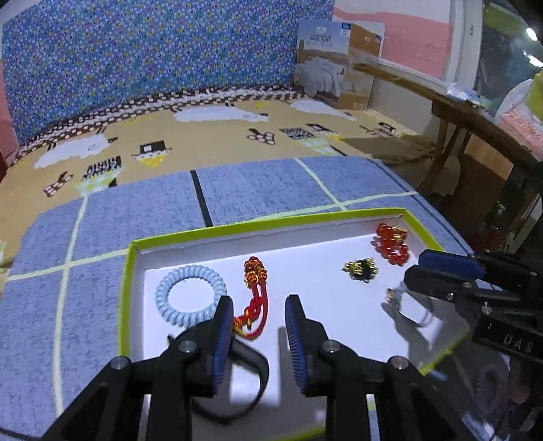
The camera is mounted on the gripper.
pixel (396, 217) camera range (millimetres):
236
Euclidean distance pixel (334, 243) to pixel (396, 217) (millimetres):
86
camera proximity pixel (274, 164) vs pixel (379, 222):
pixel (379, 222)
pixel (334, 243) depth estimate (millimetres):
220
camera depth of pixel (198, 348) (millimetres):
71
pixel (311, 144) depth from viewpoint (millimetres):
610
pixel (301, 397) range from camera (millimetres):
112
